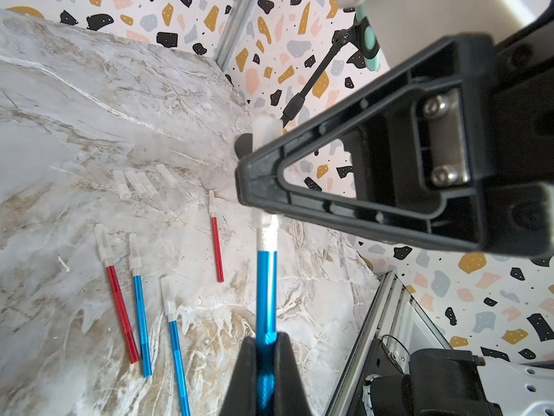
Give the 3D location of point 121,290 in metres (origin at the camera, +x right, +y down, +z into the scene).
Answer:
(-0.166, 0.083, 0.234)

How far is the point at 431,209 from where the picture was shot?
8.7 cm

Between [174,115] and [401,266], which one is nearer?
[174,115]

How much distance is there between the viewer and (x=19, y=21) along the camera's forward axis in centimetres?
33.1

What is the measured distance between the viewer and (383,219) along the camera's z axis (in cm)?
8.9

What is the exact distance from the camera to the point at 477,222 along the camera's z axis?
8.4 cm

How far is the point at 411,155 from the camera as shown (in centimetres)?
9.1

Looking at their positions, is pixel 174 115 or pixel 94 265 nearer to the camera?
pixel 94 265

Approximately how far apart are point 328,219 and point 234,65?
0.74m

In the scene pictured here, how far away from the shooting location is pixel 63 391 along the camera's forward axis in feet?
0.56

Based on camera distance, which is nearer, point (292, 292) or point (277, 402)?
point (277, 402)

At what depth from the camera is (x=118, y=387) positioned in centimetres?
19.4

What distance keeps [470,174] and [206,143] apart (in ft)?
1.40

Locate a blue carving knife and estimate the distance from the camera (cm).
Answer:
[266,287], 8.9 cm

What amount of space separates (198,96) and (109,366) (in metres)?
0.48

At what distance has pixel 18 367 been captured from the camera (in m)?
0.16

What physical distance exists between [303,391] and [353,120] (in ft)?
0.27

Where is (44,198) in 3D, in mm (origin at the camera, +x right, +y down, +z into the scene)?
(-252, -10, 233)
